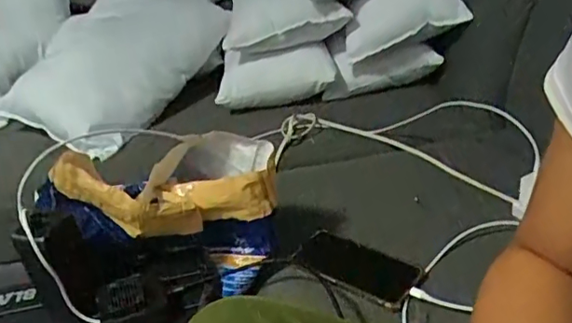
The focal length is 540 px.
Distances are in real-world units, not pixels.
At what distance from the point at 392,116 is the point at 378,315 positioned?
617 millimetres

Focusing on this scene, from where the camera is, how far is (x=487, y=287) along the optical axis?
372 millimetres

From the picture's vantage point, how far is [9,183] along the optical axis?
4.088 feet

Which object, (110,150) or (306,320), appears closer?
(306,320)

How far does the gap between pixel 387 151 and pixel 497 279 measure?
617mm

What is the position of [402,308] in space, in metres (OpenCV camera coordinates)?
(0.139, 0.174, 0.645)

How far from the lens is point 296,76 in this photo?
3.648ft

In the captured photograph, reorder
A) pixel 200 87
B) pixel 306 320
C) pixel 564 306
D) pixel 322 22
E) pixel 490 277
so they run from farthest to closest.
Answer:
1. pixel 200 87
2. pixel 322 22
3. pixel 306 320
4. pixel 490 277
5. pixel 564 306

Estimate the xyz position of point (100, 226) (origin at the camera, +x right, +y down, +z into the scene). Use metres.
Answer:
(-0.226, 0.079, 0.660)

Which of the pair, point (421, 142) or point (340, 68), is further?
point (340, 68)

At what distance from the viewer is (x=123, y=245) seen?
67.9cm

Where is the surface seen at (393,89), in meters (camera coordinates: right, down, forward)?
(0.232, -0.156, 1.172)

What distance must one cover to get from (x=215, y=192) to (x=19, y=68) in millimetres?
1059

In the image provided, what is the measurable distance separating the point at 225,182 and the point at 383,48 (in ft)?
1.925

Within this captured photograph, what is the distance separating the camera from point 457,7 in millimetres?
1080

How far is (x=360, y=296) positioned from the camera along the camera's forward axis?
0.688 m

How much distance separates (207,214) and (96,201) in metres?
0.135

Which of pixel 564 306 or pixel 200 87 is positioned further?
pixel 200 87

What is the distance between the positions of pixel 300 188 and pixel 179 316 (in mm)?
378

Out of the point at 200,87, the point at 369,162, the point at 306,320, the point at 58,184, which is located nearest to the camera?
the point at 306,320

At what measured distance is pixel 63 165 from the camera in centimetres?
62.9

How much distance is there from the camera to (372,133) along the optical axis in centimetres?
103.0

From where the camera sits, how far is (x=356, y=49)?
1.114m
